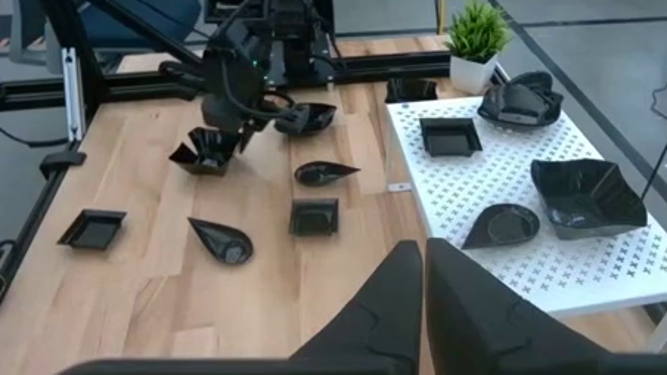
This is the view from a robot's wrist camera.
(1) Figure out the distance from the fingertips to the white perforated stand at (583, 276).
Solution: around 0.346 m
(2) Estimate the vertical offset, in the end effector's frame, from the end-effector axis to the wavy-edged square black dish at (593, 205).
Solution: 0.122 m down
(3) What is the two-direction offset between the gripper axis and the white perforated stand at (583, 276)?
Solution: 0.163 m right, then 0.167 m down
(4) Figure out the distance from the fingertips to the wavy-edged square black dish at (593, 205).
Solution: around 0.373 m
